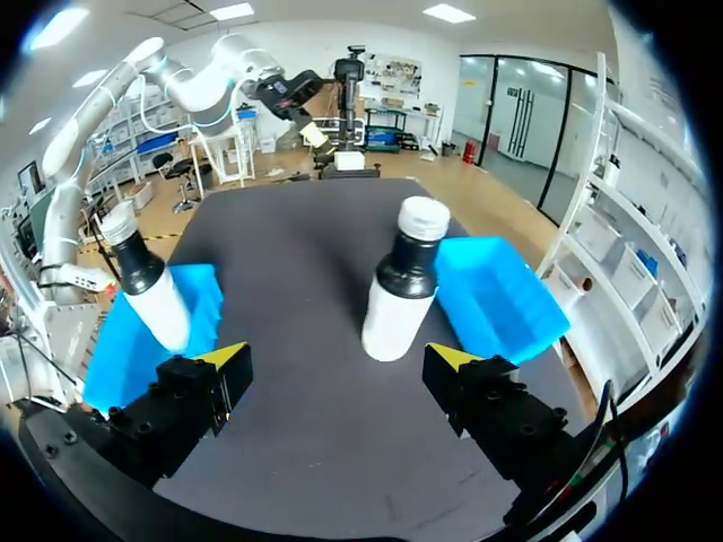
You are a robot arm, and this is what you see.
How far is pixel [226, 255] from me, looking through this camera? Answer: 42.2 cm
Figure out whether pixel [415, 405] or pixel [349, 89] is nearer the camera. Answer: pixel [415, 405]
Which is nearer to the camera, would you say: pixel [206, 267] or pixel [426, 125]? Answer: pixel [206, 267]
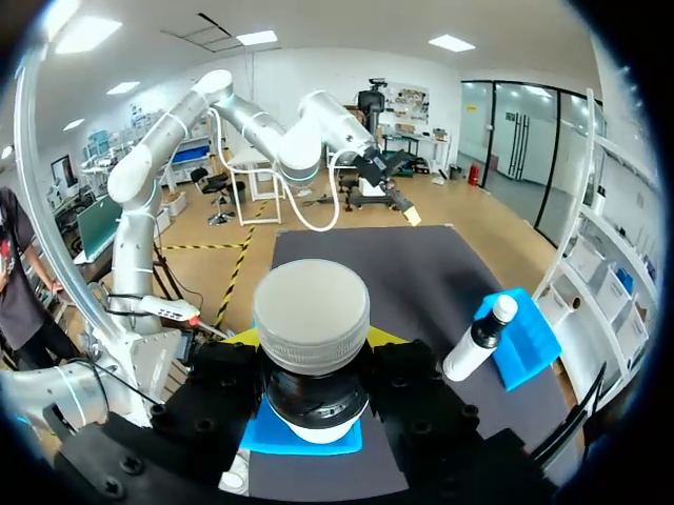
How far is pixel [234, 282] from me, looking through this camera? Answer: 161.1 cm
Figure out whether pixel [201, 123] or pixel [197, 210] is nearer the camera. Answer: pixel [197, 210]
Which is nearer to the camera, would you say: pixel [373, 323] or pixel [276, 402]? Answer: pixel [276, 402]
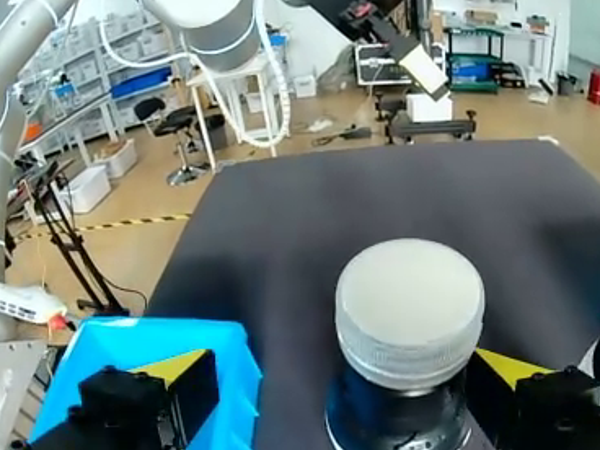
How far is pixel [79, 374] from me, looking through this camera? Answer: 24.2 cm
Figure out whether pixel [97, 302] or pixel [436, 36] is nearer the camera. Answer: pixel [97, 302]
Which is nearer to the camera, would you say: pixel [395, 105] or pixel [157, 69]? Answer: pixel [395, 105]
